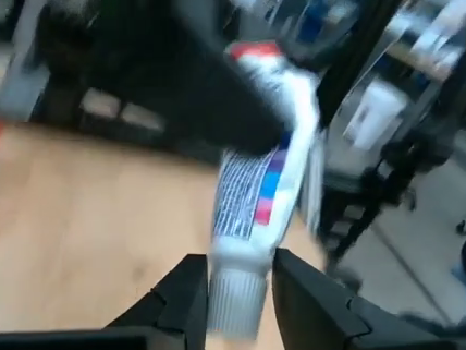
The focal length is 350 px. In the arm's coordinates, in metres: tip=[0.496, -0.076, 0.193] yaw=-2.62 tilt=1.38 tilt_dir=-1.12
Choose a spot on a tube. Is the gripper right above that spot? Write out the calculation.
Tube: pixel (256, 207)
Going straight down, the gripper lands at: (241, 261)
Offset right in the image ~ -0.003 m
Offset up in the image ~ 0.005 m
Image right, in the arm's axes = (cos(yaw), sin(yaw)) = (cos(-2.62), sin(-2.62)) = (-0.867, -0.498)
Image up, in the arm's axes = (-sin(yaw), cos(yaw)) = (0.498, -0.867)
Move = offset right * image right + offset up * image up = -0.003 * (-0.867, -0.498) + 0.005 * (0.498, -0.867) = (0.005, -0.003) m
Target = tip + move = (0.496, -0.076) + (0.005, -0.003) = (0.501, -0.079) m
Length of the move = sqrt(0.005**2 + (-0.003)**2) = 0.006 m
Lined up (within 0.02 m)? 0.006 < 0.02, so yes
